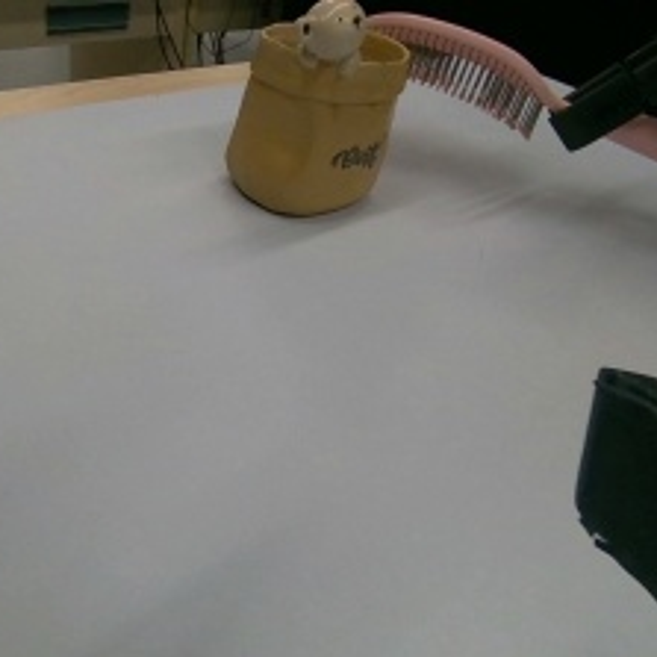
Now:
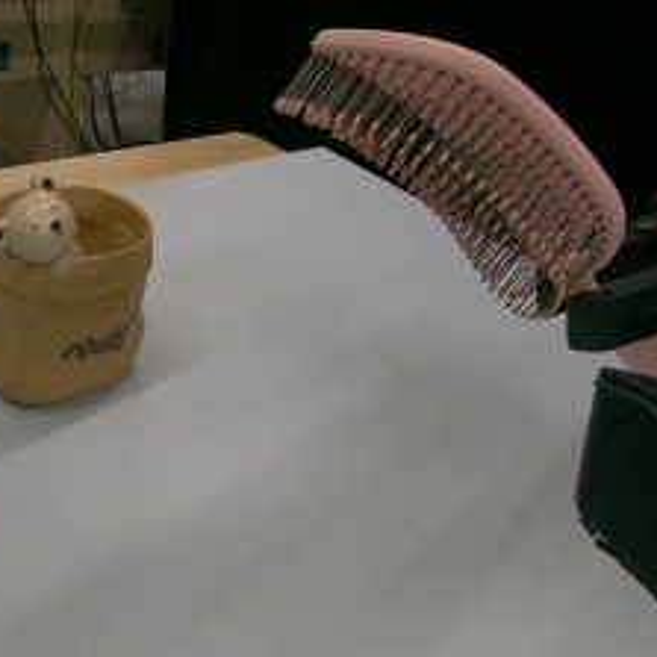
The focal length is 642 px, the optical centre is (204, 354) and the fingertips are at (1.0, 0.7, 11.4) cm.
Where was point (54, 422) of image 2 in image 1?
[312, 229]
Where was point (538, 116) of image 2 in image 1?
out of view
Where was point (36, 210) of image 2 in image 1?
[340, 7]
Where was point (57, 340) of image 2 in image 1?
[330, 144]
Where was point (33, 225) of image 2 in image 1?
[339, 18]
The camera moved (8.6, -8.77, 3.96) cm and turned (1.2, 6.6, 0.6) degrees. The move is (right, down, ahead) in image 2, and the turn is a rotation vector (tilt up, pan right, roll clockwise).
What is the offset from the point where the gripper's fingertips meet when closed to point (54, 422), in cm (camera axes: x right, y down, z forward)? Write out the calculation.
Same point in image 1: (312, 229)
Lens distortion: small
Without the rotation = (312, 229) rotated by (-1.2, -6.6, -0.6) degrees = (236, 244)
Disparity in x = 236 - 54 = 182 px
Pixels from centre = 236 - 204 = 32 px
Depth = (focal length · move right - pixels from centre · move ahead) / disparity = (642 · 8.6 - 32 · 3.96) / 182 = (5521.2 - 126.72) / 182 = 5394.48 / 182 = 29.6 cm
Right of the camera = (x - centre x) · depth / focal length = (54 - 204) · 29.6 / 642 = -6.9 cm
Down from the camera = (y - centre y) · depth / focal length = (422 - 354) · 29.6 / 642 = 3.1 cm
Offset = (right, down, depth) - fingertips = (-6.9, 3.1, 29.6) - (1.0, 0.7, 11.4) = (-7.9, 2.4, 18.2) cm
Is that point where the fingertips would close? no
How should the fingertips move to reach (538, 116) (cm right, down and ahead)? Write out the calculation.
Same point in image 1: out of view, so can't triangulate
Depth ≈ 16.9 cm
Right of the camera = (x - centre x) · depth / focal length = (538 - 204) · 16.9 / 642 = 8.8 cm
Down from the camera = (y - centre y) · depth / focal length = (116 - 354) · 16.9 / 642 = -6.3 cm
Offset = (right, down, depth) - fingertips = (8.8, -6.3, 16.9) - (1.0, 0.7, 11.4) = (7.8, -7.0, 5.5) cm
Is that point where the fingertips would close? no
